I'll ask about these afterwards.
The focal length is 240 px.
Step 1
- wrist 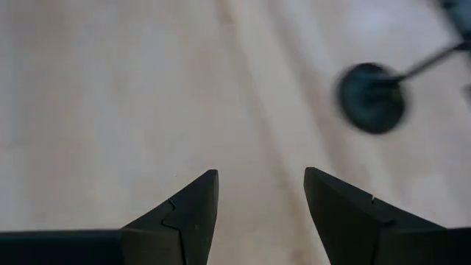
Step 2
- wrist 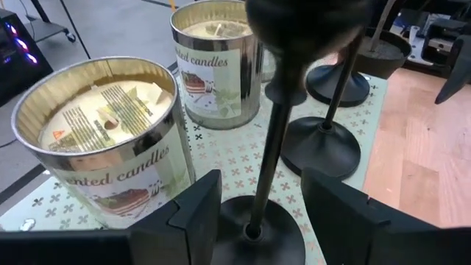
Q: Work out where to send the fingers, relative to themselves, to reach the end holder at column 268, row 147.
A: 0.1 cm right, 2.2 cm up, 1.8 cm back
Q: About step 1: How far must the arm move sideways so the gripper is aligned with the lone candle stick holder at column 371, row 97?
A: 12.1 cm right
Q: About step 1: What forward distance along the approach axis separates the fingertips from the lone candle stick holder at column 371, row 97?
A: Around 13.4 cm
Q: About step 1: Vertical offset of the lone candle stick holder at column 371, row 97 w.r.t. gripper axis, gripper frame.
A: 1.1 cm up
